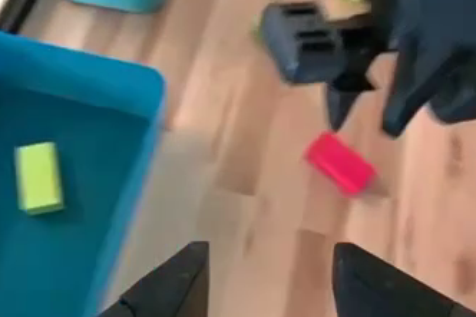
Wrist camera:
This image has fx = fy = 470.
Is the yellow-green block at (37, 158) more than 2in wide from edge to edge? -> no
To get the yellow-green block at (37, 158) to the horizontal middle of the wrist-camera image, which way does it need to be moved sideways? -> right
